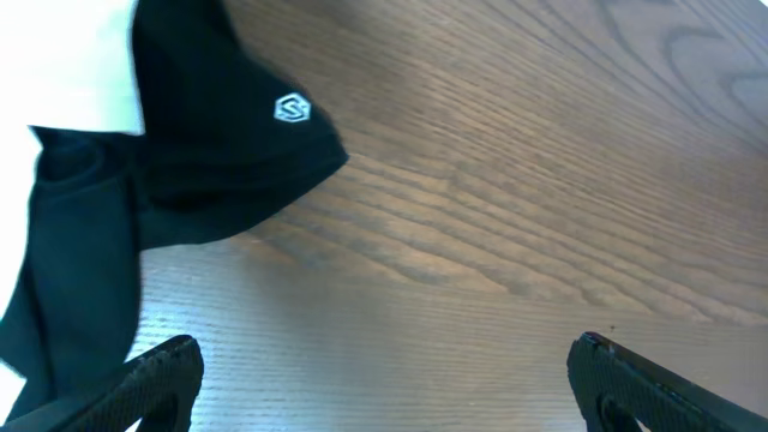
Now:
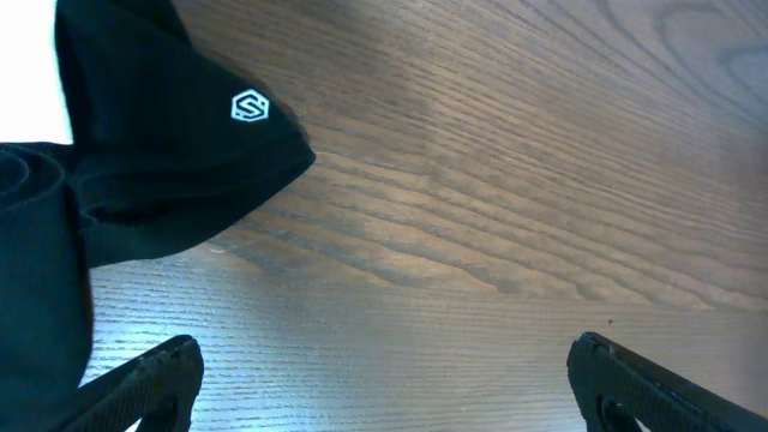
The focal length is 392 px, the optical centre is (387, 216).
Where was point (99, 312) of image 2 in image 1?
[146, 292]
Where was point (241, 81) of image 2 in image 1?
[284, 84]
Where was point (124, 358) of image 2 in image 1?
[165, 335]
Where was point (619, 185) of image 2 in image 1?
[625, 197]
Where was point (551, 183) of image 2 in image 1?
[561, 192]
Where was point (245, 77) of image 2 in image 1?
[287, 81]
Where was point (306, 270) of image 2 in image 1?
[333, 263]
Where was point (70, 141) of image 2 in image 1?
[141, 130]
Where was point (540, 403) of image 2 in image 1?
[544, 403]
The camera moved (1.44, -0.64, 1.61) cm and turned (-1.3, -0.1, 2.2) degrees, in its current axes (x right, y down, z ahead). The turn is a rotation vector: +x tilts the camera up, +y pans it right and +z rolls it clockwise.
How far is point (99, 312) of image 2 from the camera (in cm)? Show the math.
Match in image 1: (146, 292)
Lens distortion: small
Corrected for the turn = (146, 292) rotated by (1.3, 0.1, -2.2) degrees = (151, 292)
Disparity in x = 151 - 99 = 52 px
Pixels from centre = 151 - 387 = -236 px
Depth = (focal length × move right - pixels from centre × move ahead) / disparity = (392 × 1.44 - (-236) × 1.61) / 52 = (564.48 - (-379.96)) / 52 = 944.44 / 52 = 18.2 cm
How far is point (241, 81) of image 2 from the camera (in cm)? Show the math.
Match in image 1: (284, 84)
Lens distortion: small
Corrected for the turn = (284, 84) rotated by (1.3, 0.1, -2.2) degrees = (279, 78)
Disparity in x = 279 - 241 = 38 px
Pixels from centre = 279 - 387 = -108 px
Depth = (focal length × move right - pixels from centre × move ahead) / disparity = (392 × 1.44 - (-108) × 1.61) / 38 = (564.48 - (-173.88)) / 38 = 738.36 / 38 = 19.4 cm
